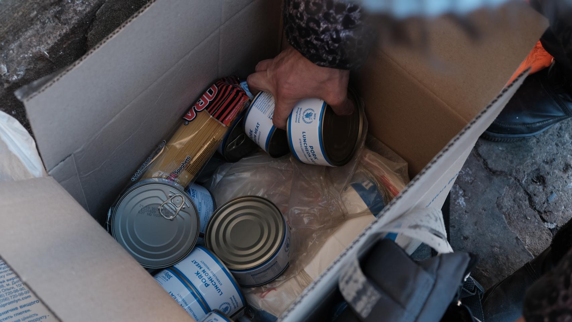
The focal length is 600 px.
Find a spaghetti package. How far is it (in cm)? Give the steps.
Position in the image: (196, 133)
Endpoints: (135, 180), (239, 81)
Apparent span = √((239 − 135)² + (180 − 81)²) = 144 px
Actual span ≈ 16.3 cm
Depth = focal length × actual span / apparent span = 600 × 16.3 / 144 = 67.9 cm
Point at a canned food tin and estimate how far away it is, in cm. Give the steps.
Position in the image: (250, 239)
Endpoints: (227, 201), (273, 279)
Apparent span = √((273 − 227)² + (279 − 201)²) = 91 px
Actual span ≈ 9.7 cm
Depth = focal length × actual span / apparent span = 600 × 9.7 / 91 = 64.0 cm
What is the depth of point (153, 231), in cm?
63.5
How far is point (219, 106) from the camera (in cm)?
67.6
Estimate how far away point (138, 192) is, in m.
0.637
